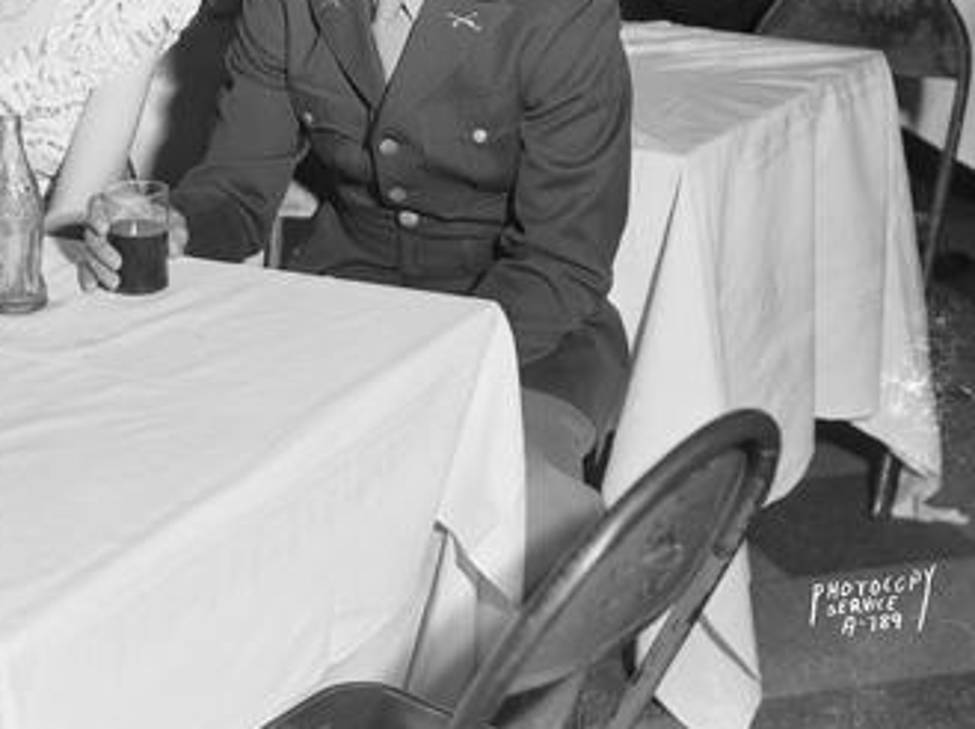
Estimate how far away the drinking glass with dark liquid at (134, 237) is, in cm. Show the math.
Edge pixels: (128, 179), (149, 295)
Physical span: about 12.4 cm
Span in the image = sqrt((149 - 128)^2 + (295 - 179)^2) = 118 px
Focal length: about 2150 px
Depth = focal length * physical span / span in the image = 2150 * 12.4 / 118 = 225.9 cm
